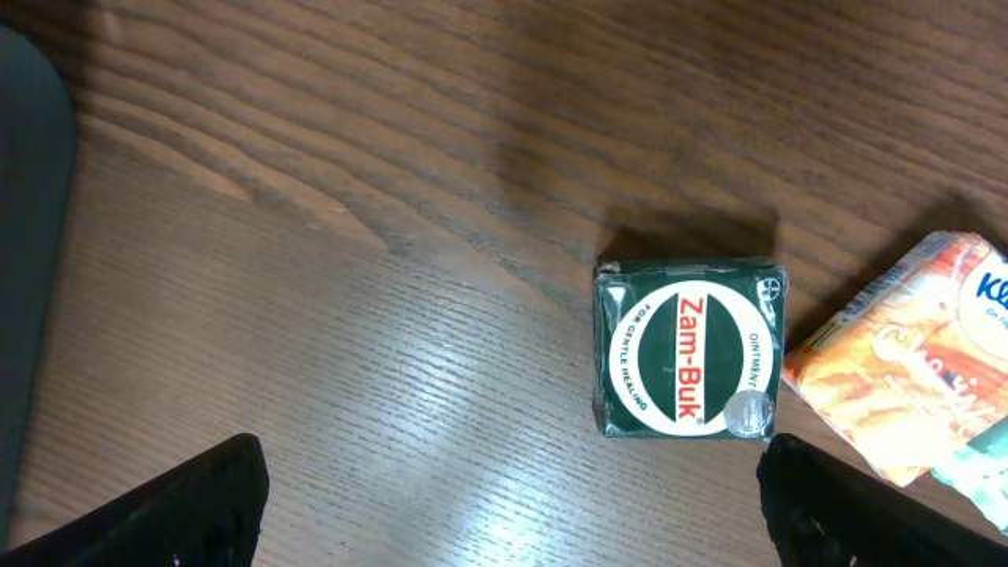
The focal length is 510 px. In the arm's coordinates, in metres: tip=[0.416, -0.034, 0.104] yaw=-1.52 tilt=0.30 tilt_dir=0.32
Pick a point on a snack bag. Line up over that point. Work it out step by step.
Snack bag: pixel (898, 370)
Where the gripper would land: (529, 323)
Offset right in the image ≈ 0.123 m
Offset up in the image ≈ -0.006 m
Image right, in the arm's axes = (cos(yaw), sin(yaw)) = (cos(-1.52), sin(-1.52)) = (0.051, -0.999)
Image up, in the arm's axes = (-sin(yaw), cos(yaw)) = (0.999, 0.051)
Move = offset right * image right + offset up * image up = 0.123 * (0.051, -0.999) + (-0.006) * (0.999, 0.051) = (0.000, -0.123) m
Goal = tip + move = (0.416, -0.034) + (0.000, -0.123) = (0.416, -0.157) m
Distance to move = sqrt(0.000^2 + (-0.123)^2) = 0.123 m
Lined up before the move (within 0.02 m)? 0.123 >= 0.02, so no
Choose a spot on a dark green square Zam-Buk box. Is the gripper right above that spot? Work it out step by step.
Dark green square Zam-Buk box: pixel (690, 312)
Where the gripper would land: (529, 323)
Offset right in the image ≈ 0.056 m
Offset up in the image ≈ 0.011 m
Image right, in the arm's axes = (cos(yaw), sin(yaw)) = (cos(-1.52), sin(-1.52)) = (0.051, -0.999)
Image up, in the arm's axes = (-sin(yaw), cos(yaw)) = (0.999, 0.051)
Move = offset right * image right + offset up * image up = 0.056 * (0.051, -0.999) + 0.011 * (0.999, 0.051) = (0.014, -0.055) m
Goal = tip + move = (0.416, -0.034) + (0.014, -0.055) = (0.430, -0.089) m
Distance to move = sqrt(0.014^2 + (-0.055)^2) = 0.057 m
Lined up (within 0.02 m)? 0.057 >= 0.02, so no
